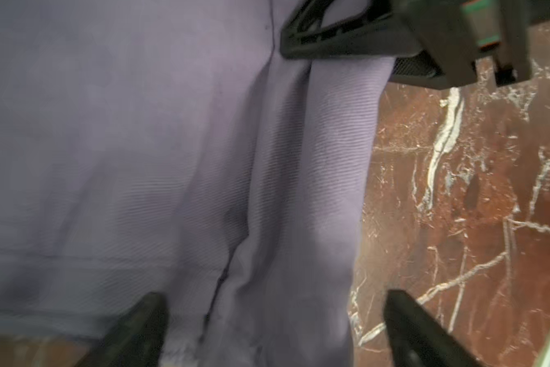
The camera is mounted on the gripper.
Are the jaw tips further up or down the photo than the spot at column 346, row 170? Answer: Down
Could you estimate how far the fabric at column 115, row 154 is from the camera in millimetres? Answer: 125 mm
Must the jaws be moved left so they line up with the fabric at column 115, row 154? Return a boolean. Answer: True
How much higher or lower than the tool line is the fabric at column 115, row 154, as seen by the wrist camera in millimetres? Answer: 28 mm up
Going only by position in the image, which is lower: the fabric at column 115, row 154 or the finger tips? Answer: The finger tips
